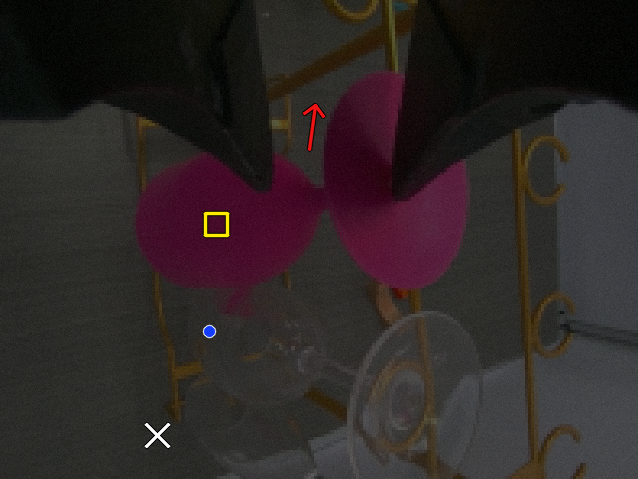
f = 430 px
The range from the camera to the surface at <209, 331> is 25.3 cm.
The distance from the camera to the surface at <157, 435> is 44.1 cm.
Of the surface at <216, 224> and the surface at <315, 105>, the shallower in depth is the surface at <216, 224>.
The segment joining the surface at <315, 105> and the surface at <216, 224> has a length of 35.9 cm.
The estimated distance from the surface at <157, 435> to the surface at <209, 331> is 25.9 cm.
